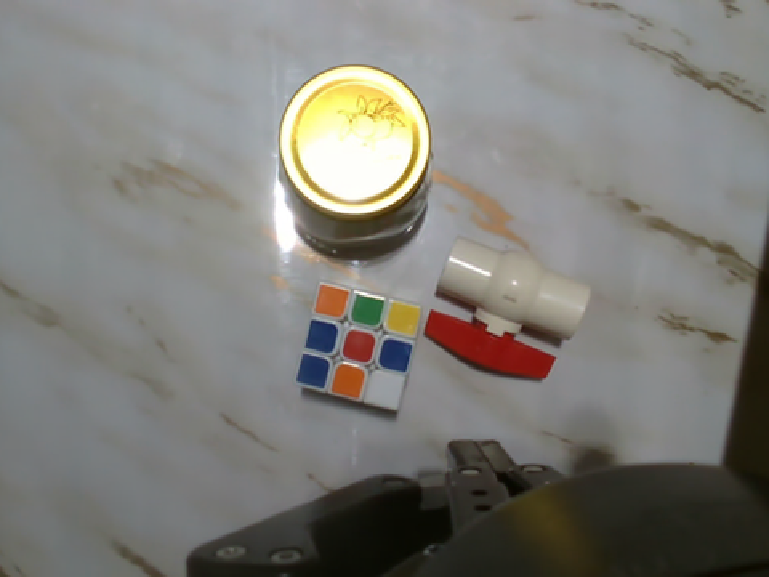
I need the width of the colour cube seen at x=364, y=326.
roughly 5.4 centimeters
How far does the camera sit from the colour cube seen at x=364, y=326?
roughly 36.2 centimeters
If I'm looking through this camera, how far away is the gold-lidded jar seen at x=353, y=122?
roughly 33.5 centimeters
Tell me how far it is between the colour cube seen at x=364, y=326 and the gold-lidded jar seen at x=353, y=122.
roughly 9.9 centimeters
